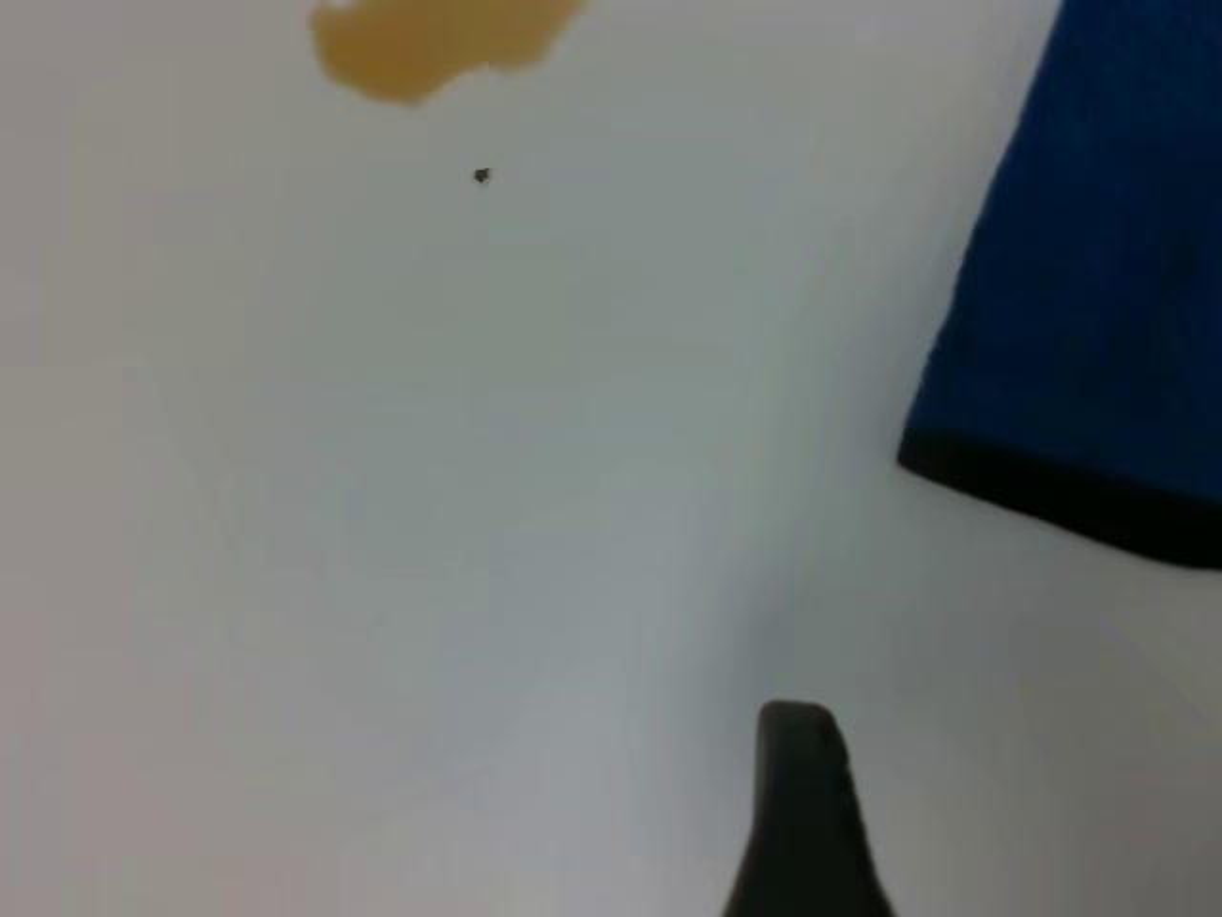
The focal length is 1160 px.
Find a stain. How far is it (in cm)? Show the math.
Position in the image: (440, 42)
Edges: (316, 52), (545, 52)
Size in pixels = 545 - 316 = 229 px
Physical size ≈ 6.2 cm
Distance from the camera = focal length · physical size / size in pixels = 1160 · 6.2 / 229 = 31.4 cm
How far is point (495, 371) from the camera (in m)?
0.299
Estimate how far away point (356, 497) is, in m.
0.298
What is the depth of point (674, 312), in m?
0.296
